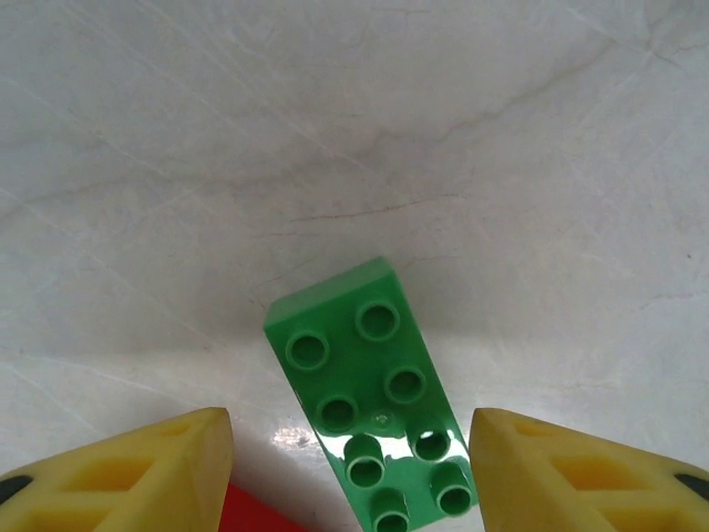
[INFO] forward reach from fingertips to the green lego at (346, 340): 0.9 cm
